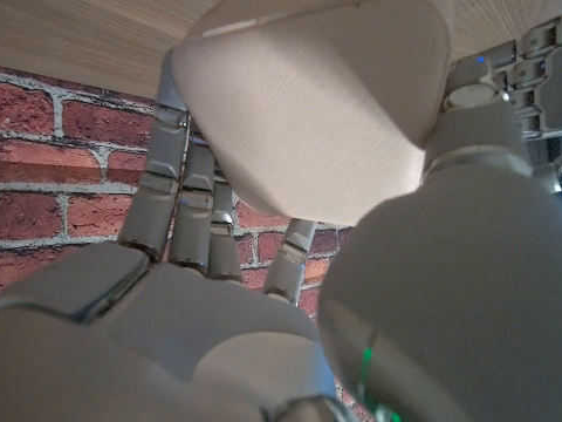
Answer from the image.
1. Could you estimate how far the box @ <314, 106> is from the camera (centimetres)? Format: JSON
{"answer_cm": 9.2}
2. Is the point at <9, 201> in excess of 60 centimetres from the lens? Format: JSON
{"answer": false}
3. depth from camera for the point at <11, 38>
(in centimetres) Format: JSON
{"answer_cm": 26.3}
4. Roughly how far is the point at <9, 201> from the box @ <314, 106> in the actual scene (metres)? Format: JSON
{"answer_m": 0.426}
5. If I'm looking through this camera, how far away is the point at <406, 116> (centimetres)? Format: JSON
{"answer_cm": 8.5}
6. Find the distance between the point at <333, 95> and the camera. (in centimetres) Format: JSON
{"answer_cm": 8.8}
